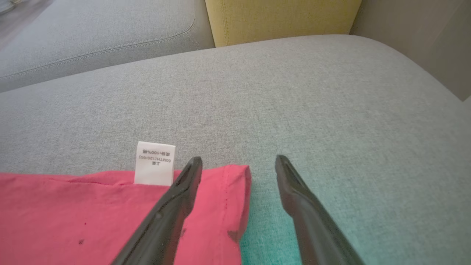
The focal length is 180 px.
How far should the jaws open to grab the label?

The span of the label from edge to edge is 2.6 centimeters.

